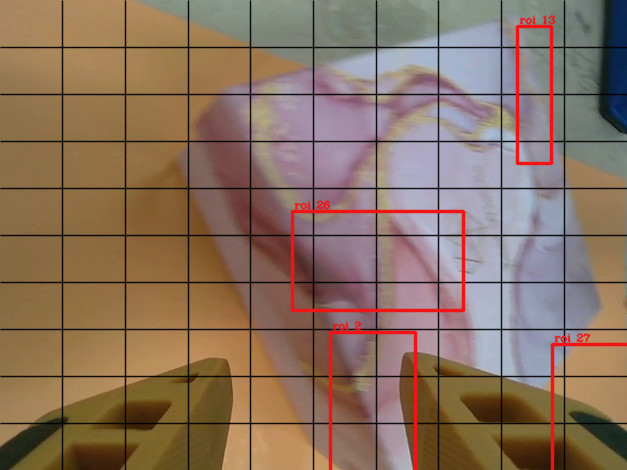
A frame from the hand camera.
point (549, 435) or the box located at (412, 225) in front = point (549, 435)
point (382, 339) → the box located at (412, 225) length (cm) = 3.8
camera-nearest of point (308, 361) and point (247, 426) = point (308, 361)
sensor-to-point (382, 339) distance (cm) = 11.6
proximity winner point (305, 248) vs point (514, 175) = point (305, 248)
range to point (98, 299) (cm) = 13.7
